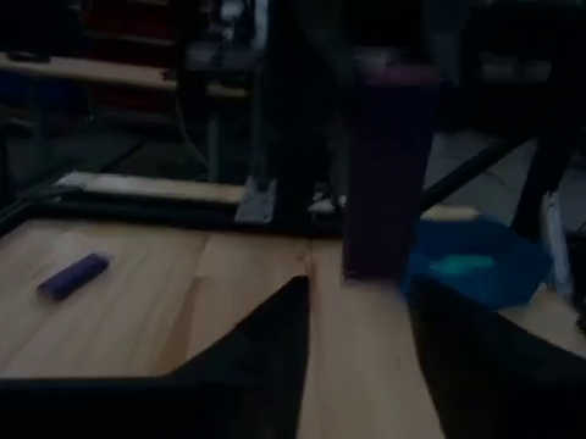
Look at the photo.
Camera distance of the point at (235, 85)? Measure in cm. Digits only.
20.0
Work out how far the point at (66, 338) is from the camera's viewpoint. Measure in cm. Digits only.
37.0
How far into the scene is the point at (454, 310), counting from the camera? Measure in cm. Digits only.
7.9
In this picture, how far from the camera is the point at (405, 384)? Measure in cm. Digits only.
34.6
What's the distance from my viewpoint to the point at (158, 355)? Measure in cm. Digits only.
36.0
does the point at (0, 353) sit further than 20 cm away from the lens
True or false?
True.
